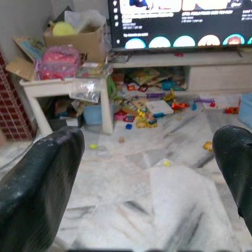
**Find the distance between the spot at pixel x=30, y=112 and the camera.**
Somewhere near 4.6 feet.

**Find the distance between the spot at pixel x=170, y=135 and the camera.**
Somewhere near 4.5 feet.

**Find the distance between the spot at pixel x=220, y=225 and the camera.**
Somewhere near 2.9 feet.

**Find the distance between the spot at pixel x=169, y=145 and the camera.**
Somewhere near 4.3 feet.

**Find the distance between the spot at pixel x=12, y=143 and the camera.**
Somewhere near 4.6 feet.

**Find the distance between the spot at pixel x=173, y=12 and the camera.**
Somewhere near 5.2 feet.

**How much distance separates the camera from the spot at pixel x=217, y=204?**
Close to 3.1 feet.

